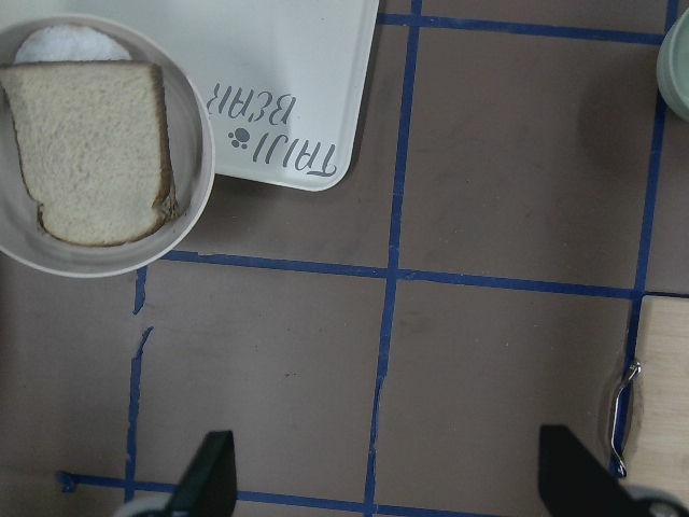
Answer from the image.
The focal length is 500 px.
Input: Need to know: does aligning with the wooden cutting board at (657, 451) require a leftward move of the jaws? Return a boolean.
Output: false
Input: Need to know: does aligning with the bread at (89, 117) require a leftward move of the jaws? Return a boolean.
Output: true
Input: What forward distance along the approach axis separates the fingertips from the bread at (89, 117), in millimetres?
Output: 239
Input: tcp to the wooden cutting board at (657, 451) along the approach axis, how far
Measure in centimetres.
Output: 30.1
